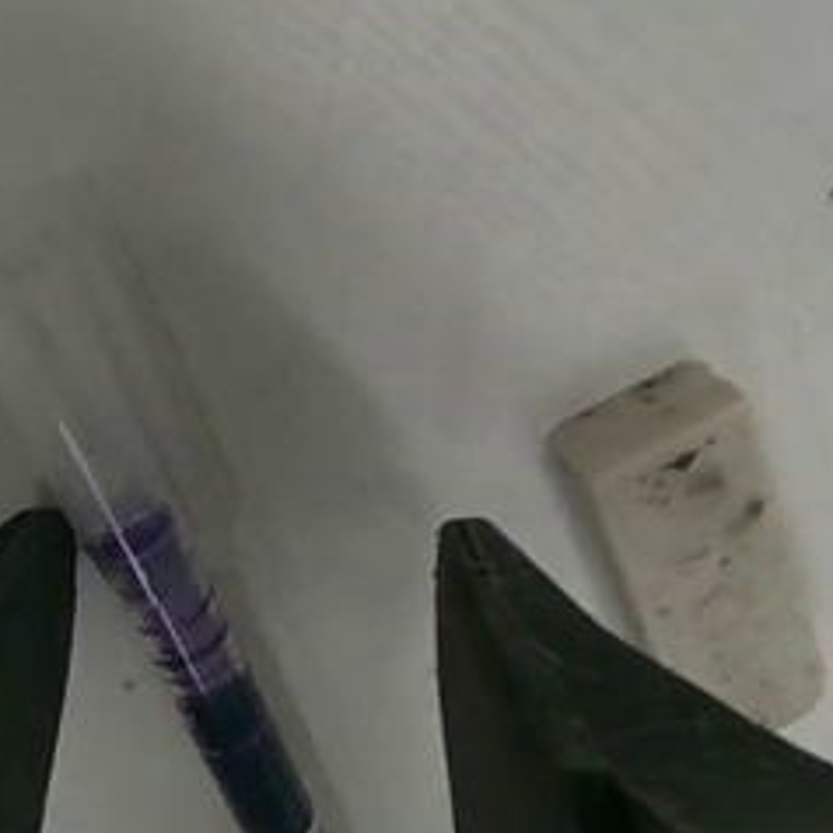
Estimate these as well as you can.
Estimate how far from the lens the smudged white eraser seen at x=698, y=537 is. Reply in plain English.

The depth of the smudged white eraser seen at x=698, y=537 is 16.0 cm.

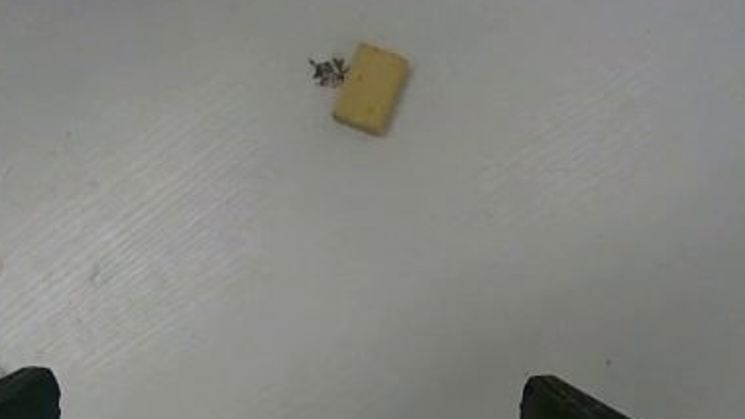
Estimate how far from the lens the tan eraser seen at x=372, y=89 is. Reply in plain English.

The depth of the tan eraser seen at x=372, y=89 is 31.8 cm.

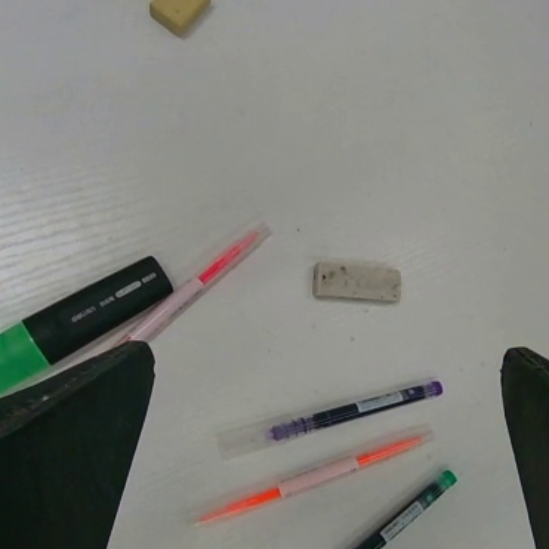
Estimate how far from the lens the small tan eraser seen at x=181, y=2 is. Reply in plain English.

The depth of the small tan eraser seen at x=181, y=2 is 34.1 cm.

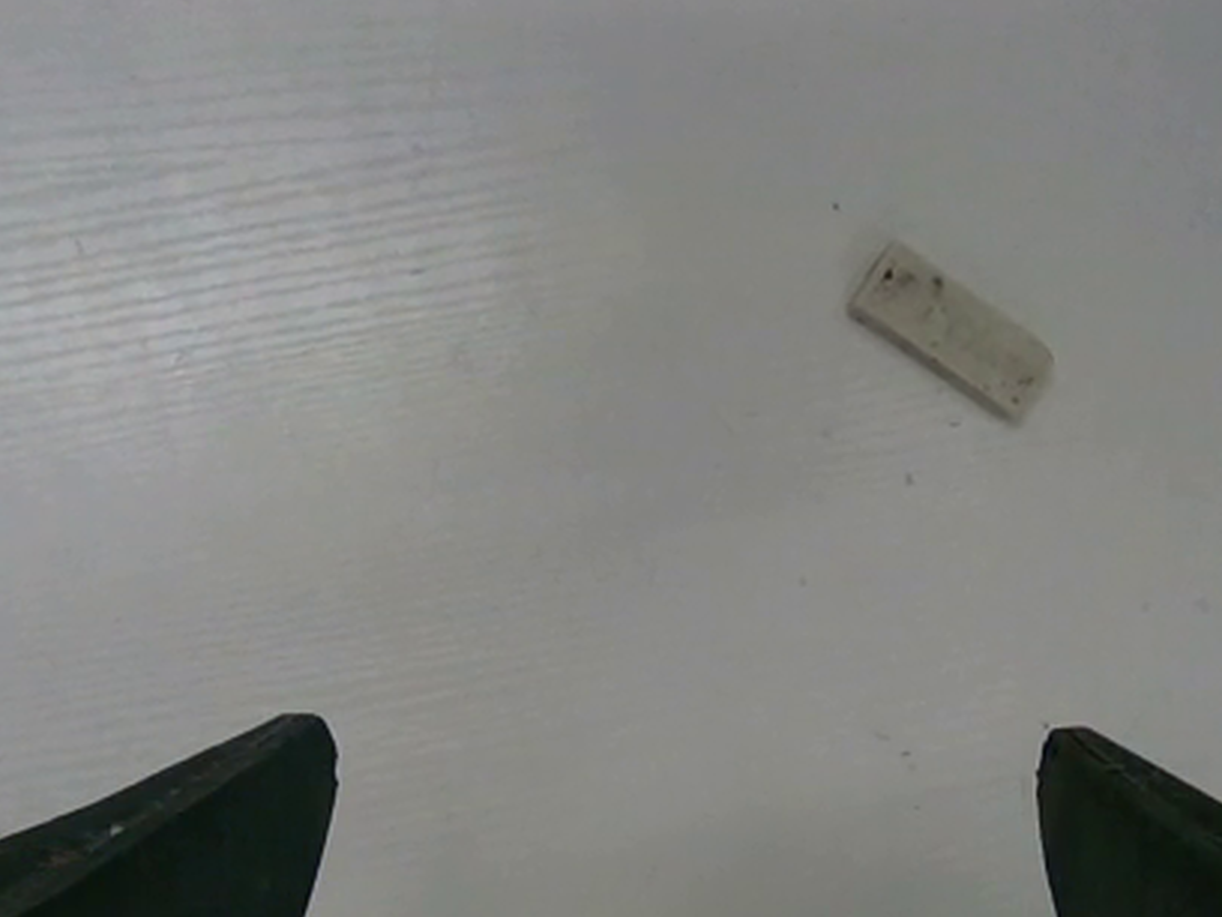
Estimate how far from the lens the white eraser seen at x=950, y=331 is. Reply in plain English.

The depth of the white eraser seen at x=950, y=331 is 30.4 cm.

